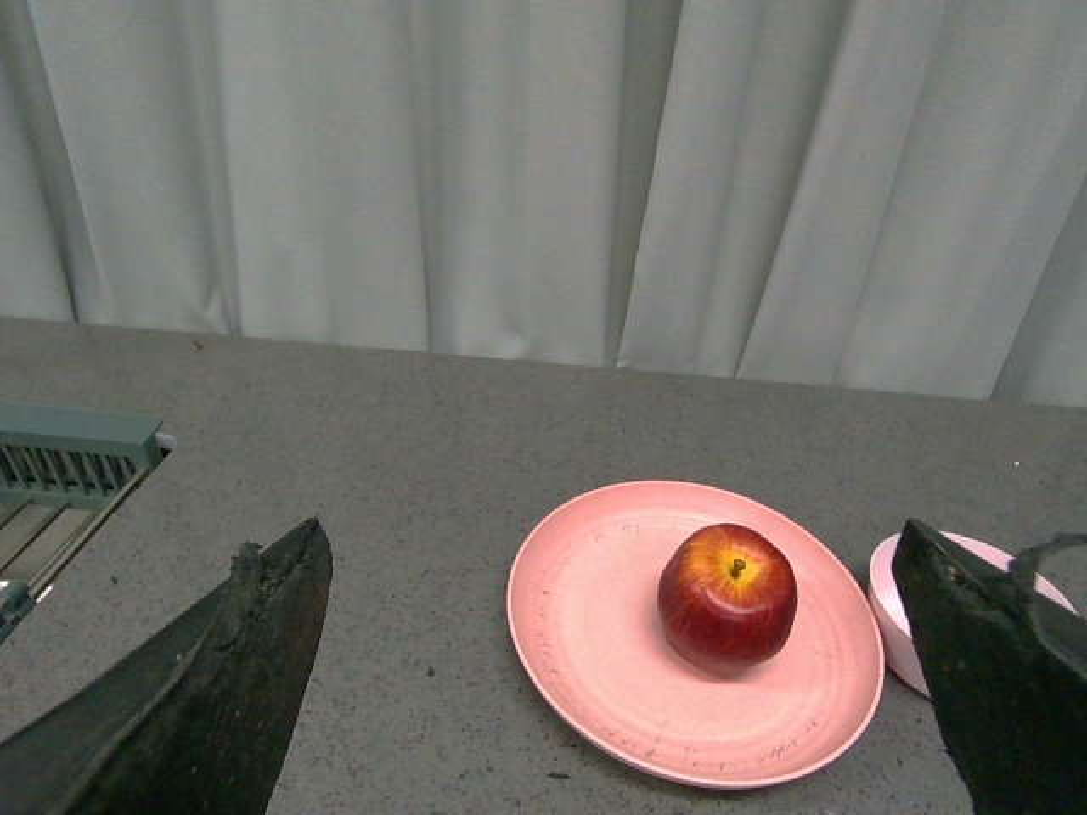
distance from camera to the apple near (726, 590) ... 37 centimeters
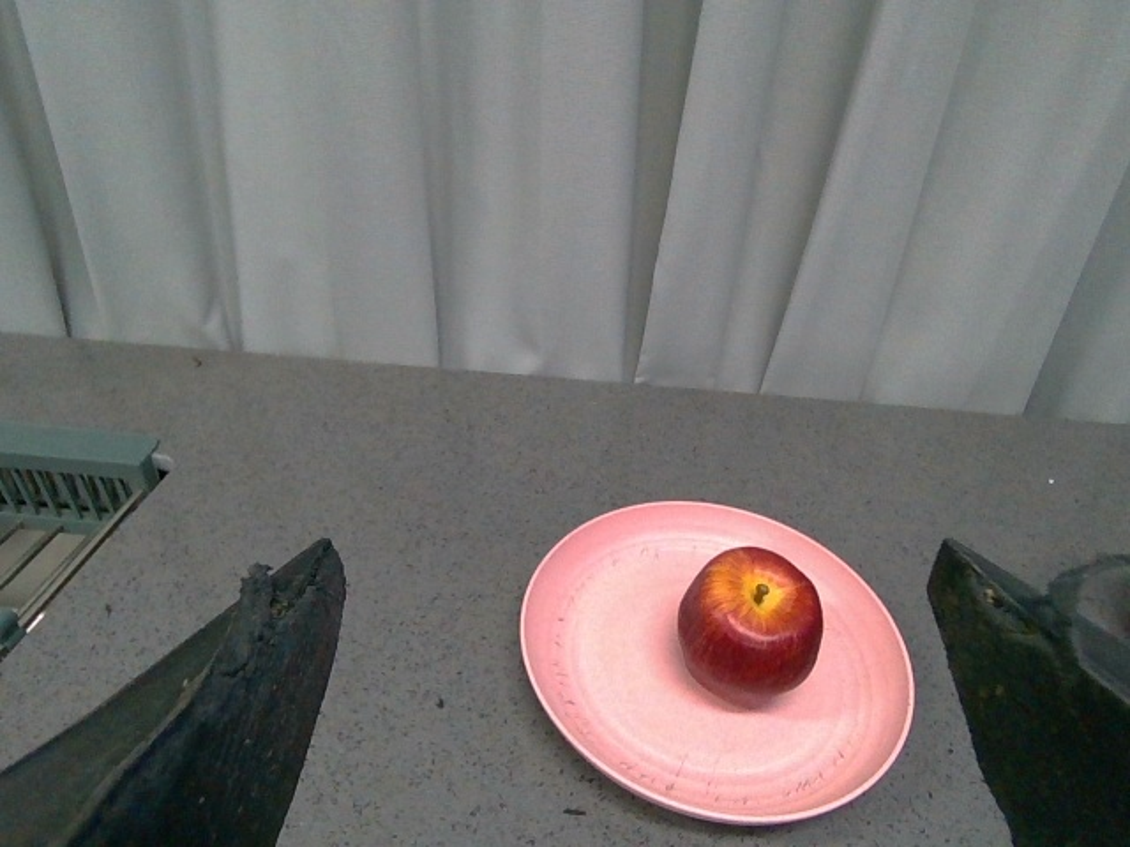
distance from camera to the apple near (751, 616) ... 37 centimeters
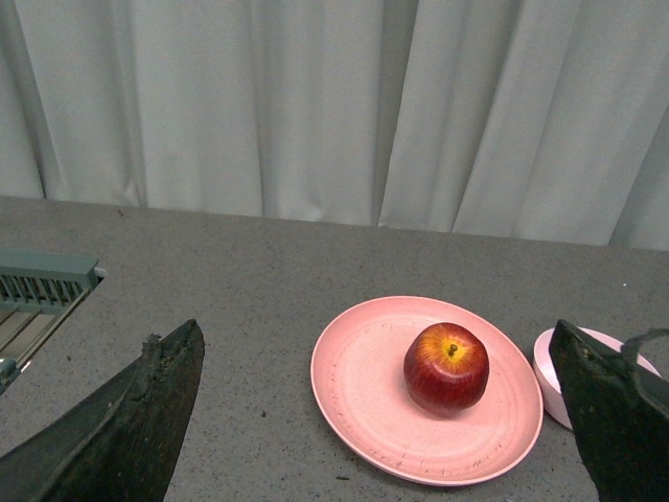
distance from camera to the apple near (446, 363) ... 37 centimeters
